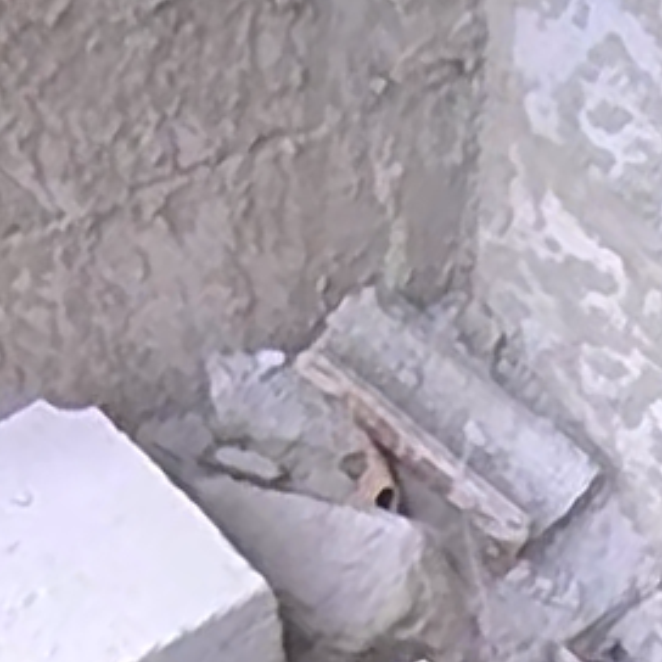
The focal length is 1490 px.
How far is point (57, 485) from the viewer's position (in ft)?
2.33

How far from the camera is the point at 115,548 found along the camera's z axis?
0.67 m

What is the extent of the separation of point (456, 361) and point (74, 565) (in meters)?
0.25

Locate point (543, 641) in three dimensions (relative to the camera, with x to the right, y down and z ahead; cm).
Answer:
(11.2, 16.4, 77.8)

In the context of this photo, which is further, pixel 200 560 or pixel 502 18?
pixel 502 18

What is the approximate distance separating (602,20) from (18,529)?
1.163 ft

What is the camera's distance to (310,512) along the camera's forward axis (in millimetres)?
742

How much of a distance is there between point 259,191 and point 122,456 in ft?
0.53

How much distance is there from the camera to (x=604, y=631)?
0.82 m

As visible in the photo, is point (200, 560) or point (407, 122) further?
point (407, 122)

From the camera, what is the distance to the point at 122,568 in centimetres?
66.0

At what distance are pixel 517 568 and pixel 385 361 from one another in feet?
0.44

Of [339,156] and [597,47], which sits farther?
[339,156]

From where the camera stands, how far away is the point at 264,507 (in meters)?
0.75

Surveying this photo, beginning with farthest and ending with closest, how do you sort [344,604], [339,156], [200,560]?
[339,156] > [344,604] > [200,560]

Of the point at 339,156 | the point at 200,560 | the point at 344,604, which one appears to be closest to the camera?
the point at 200,560

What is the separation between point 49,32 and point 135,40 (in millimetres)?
41

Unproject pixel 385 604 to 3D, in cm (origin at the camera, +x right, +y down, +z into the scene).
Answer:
(2.6, 13.3, 72.0)

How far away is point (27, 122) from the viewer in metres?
0.69

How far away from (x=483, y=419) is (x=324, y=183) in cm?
15.3

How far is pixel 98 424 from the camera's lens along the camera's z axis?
730 mm

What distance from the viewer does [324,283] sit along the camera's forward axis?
85.0cm

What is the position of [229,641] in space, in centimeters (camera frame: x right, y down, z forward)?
(-4.4, 13.4, 64.3)
